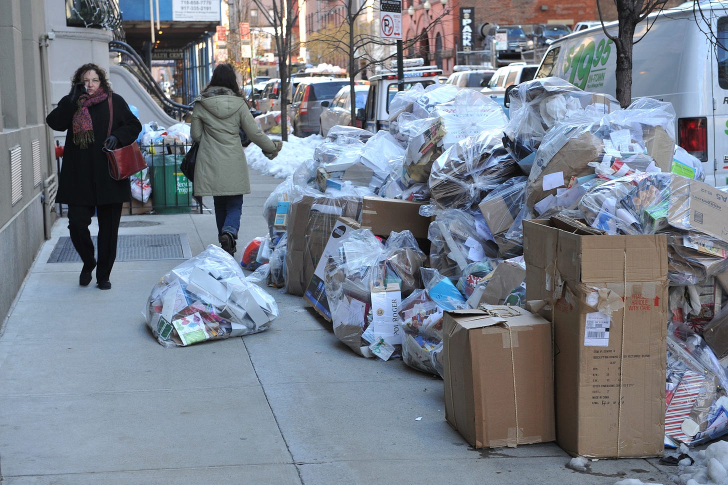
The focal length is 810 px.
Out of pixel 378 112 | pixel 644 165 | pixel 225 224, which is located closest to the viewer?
pixel 644 165

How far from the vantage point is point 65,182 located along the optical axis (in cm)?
656

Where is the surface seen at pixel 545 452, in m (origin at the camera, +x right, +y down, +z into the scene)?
(0.82, 0.95, 3.63)

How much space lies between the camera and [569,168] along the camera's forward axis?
466cm

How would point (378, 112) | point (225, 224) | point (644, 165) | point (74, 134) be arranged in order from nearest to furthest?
point (644, 165) → point (74, 134) → point (225, 224) → point (378, 112)

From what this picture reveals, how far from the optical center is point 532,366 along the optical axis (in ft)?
11.9

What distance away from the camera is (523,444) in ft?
12.1

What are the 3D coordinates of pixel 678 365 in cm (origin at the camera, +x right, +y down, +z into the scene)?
(148, 58, 379)

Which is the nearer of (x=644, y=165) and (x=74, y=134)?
(x=644, y=165)

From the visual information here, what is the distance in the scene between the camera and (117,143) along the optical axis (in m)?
6.55

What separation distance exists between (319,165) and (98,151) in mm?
1920

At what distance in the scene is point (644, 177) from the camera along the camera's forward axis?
402 centimetres

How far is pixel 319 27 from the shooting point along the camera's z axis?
64.9 m

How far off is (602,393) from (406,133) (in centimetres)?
395

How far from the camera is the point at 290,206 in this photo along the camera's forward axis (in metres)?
6.93

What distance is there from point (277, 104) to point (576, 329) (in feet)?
84.5

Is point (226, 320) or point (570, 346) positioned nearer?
point (570, 346)

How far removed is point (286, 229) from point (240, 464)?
3815 mm

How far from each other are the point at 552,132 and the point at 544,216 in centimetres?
62

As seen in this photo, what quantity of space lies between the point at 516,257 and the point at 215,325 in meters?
2.05

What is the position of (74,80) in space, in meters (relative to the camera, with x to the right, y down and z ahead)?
(-2.38, -1.33, 6.63)

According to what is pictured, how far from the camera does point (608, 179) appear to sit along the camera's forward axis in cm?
442

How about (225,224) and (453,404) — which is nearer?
(453,404)
